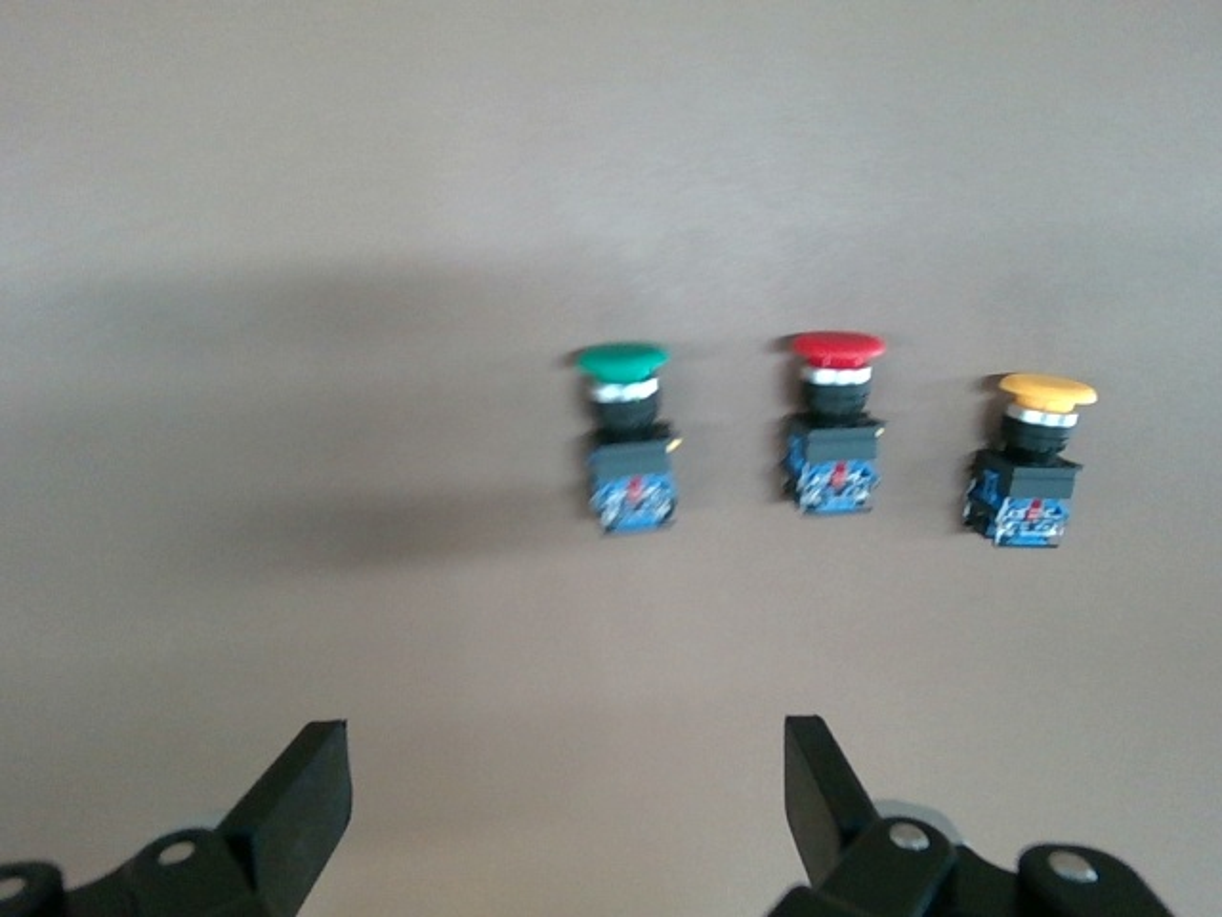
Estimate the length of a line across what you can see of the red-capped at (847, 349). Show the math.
Actual size ≈ 3.7 cm
Edges: (793, 349), (884, 349)
Size in pixels = 884 − 793 = 91 px
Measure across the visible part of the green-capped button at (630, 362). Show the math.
Actual size ≈ 3.7 cm
Edges: (577, 362), (663, 362)
Size in pixels = 663 − 577 = 86 px
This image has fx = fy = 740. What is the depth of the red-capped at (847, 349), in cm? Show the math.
Depth = focal length × actual size ÷ size in pixels = 740 × 3.7 ÷ 91 = 30.1 cm
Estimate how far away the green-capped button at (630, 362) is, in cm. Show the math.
Depth = focal length × actual size ÷ size in pixels = 740 × 3.7 ÷ 86 = 31.8 cm
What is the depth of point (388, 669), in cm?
35.5
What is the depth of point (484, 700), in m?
0.364
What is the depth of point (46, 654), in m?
0.335
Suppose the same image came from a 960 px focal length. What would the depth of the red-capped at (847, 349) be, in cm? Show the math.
Depth = focal length × actual size ÷ size in pixels = 960 × 3.7 ÷ 91 = 39.0 cm
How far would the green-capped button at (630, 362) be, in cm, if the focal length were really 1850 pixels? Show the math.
Depth = focal length × actual size ÷ size in pixels = 1850 × 3.7 ÷ 86 = 79.6 cm
